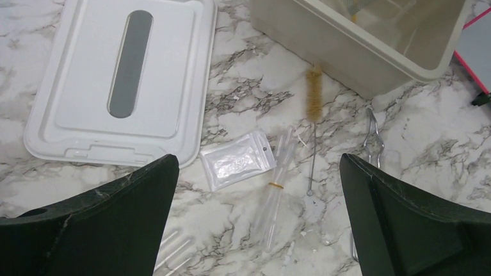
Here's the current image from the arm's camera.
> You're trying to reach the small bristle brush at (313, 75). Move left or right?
right
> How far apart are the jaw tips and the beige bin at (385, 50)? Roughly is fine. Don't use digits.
two hundred fifty-one millimetres
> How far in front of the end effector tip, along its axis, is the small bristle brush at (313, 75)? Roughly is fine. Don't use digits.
two hundred sixty-four millimetres
